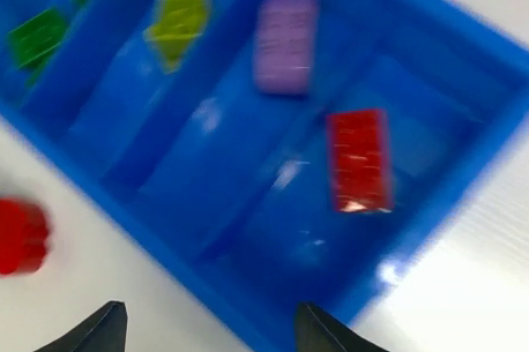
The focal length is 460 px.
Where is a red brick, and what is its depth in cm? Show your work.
Position in the image: (356, 157)
Opposite edges: (356, 110), (363, 212)
Span in the image = sqrt((363 - 356)^2 + (212 - 110)^2) = 102 px
Actual span ≈ 6.4 cm
Depth = focal length * actual span / span in the image = 460 * 6.4 / 102 = 28.9 cm
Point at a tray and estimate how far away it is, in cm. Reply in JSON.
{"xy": [244, 315], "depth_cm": 25.1}
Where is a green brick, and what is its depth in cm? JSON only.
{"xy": [37, 35], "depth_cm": 34.9}
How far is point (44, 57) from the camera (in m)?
0.349
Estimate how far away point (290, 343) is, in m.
0.260
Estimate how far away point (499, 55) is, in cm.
21.2
